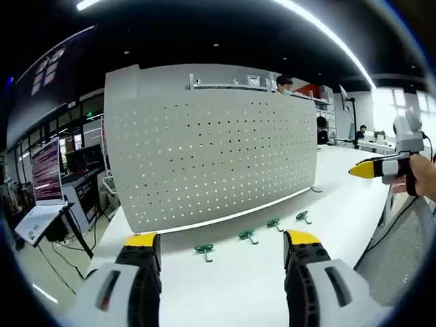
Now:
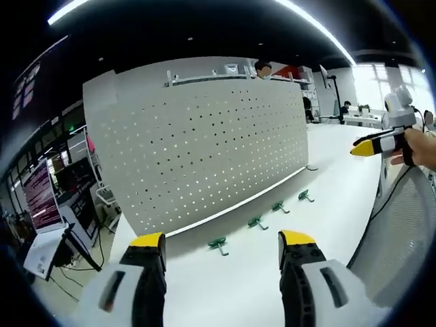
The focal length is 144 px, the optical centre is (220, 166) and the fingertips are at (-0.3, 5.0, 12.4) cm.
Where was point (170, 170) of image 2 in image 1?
[172, 170]
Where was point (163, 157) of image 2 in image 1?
[167, 156]
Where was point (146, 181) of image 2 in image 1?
[147, 177]
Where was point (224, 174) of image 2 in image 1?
[224, 183]
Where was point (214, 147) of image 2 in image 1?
[221, 154]
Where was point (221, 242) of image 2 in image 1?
[208, 249]
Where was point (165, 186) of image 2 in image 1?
[165, 185]
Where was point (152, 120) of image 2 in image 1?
[163, 120]
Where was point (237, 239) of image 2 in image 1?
[225, 248]
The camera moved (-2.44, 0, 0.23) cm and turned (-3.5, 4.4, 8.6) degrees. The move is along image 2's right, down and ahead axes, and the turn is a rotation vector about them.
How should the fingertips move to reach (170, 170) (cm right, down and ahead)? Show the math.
In image 1: (172, 170)
Lens distortion: small
Corrected for the turn = (172, 170) rotated by (3.5, -4.4, -8.6) degrees = (160, 169)
Shift in x = 160 - 170 = -10 px
Pixels from centre = 160 - 220 = -60 px
Depth = (focal length × move right - pixels from centre × move ahead) / shift = (144 × (-2.44) - (-60) × 0.23) / (-10) = (-351.36 - (-13.8)) / (-10) = -337.56 / (-10) = 33.8 cm
Right of the camera ≈ -12.3 cm
Down from the camera ≈ 1.0 cm
Offset = (right, down, depth) - fingertips = (-12.3, 1.0, 33.8) - (-0.3, 5.0, 12.4) = (-12.0, -4.0, 21.4) cm
Between the fingers? no
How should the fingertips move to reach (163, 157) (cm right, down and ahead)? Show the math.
In image 1: (167, 156)
Lens distortion: small
Corrected for the turn = (167, 156) rotated by (3.5, -4.4, -8.6) degrees = (152, 156)
Shift in x = 152 - 163 = -11 px
Pixels from centre = 152 - 220 = -68 px
Depth = (focal length × move right - pixels from centre × move ahead) / shift = (144 × (-2.44) - (-68) × 0.23) / (-11) = (-351.36 - (-15.64)) / (-11) = -335.72 / (-11) = 30.5 cm
Right of the camera ≈ -13.0 cm
Down from the camera ≈ -2.1 cm
Offset = (right, down, depth) - fingertips = (-13.0, -2.1, 30.5) - (-0.3, 5.0, 12.4) = (-12.7, -7.1, 18.1) cm
Between the fingers? no
